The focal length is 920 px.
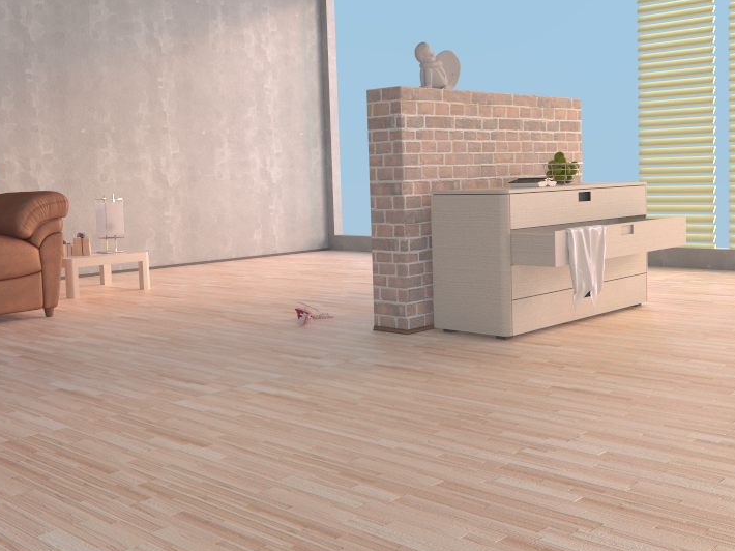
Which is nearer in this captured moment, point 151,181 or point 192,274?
point 192,274

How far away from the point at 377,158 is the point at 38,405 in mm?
1747

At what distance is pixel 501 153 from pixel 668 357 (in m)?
1.46

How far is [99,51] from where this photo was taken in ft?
22.4

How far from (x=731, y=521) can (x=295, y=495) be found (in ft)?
2.95

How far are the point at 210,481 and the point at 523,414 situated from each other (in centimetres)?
93

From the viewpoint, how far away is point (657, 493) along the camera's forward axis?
1939 mm

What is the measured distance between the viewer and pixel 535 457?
2.22m

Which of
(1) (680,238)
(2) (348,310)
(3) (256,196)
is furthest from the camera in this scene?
(3) (256,196)

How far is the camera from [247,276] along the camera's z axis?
6.52m

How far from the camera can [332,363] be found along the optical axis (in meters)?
3.41

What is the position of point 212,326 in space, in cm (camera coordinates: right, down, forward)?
(-72, 24, 435)

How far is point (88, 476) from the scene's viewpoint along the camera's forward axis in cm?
221

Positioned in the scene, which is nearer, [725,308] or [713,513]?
[713,513]

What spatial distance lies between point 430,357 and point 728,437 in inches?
52.2

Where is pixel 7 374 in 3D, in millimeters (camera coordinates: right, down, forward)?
(-1318, 361, 3433)

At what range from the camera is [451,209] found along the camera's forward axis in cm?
384

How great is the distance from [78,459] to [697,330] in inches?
100

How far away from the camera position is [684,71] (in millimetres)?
5953

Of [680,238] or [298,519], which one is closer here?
[298,519]

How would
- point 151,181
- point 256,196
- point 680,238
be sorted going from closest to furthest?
point 680,238 → point 151,181 → point 256,196

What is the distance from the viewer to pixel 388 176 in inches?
155

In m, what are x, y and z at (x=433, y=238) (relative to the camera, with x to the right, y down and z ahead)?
(0.28, -0.16, 3.93)
